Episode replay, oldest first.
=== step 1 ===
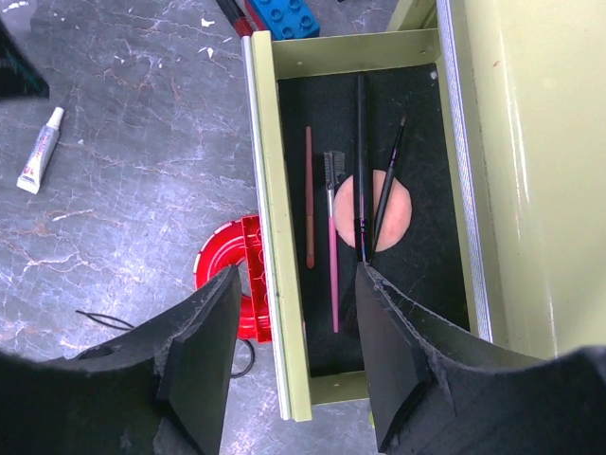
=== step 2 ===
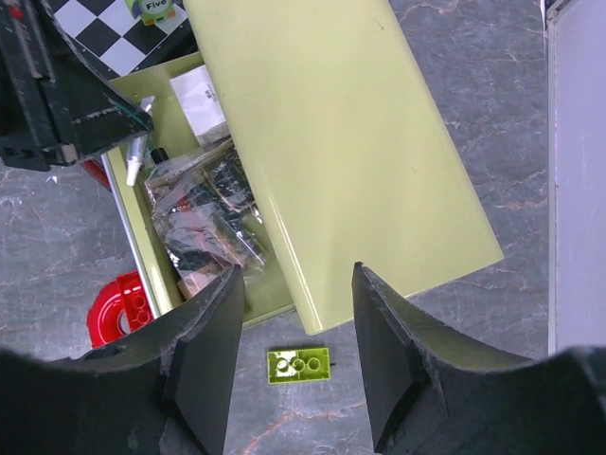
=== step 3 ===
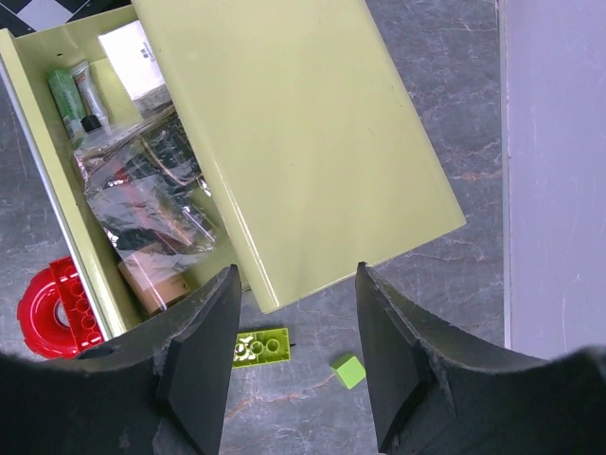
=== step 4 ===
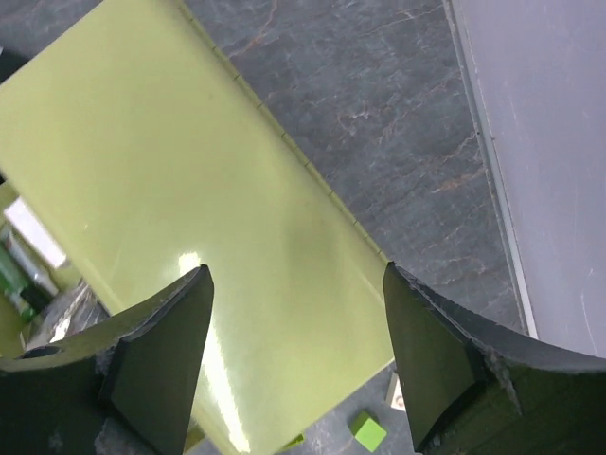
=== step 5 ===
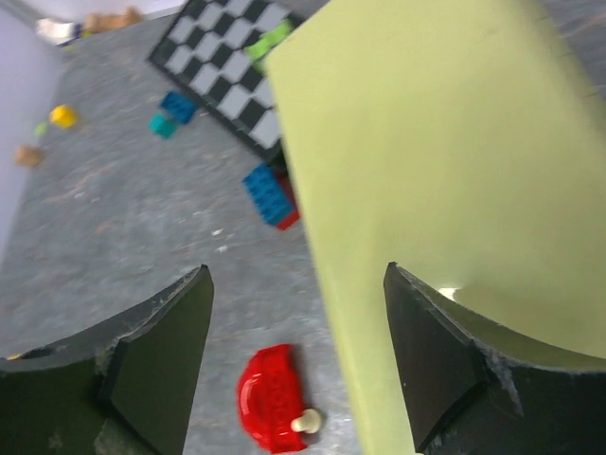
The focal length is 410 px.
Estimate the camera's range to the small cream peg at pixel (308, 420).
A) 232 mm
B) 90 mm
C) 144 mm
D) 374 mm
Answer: D
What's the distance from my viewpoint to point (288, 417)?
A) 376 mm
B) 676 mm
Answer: A
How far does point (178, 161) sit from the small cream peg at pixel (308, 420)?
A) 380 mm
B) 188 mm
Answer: A
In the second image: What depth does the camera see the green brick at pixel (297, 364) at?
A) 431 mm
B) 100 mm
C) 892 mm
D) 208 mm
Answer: A
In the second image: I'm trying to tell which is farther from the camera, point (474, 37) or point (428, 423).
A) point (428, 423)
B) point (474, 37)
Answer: B
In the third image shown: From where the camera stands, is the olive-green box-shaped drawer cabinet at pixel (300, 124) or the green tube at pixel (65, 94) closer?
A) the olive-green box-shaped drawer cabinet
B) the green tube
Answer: A
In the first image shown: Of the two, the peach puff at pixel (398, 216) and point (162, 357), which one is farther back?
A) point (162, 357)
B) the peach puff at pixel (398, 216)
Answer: B
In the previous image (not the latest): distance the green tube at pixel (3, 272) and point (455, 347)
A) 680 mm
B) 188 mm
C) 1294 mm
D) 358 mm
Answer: D
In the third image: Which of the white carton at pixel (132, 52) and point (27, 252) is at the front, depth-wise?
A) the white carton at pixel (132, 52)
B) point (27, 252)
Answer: A
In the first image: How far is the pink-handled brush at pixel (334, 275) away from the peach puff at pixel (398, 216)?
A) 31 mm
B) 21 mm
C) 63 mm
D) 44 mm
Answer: C
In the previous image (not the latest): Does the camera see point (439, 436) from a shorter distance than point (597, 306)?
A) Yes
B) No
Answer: A
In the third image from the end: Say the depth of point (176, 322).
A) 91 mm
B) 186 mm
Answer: A
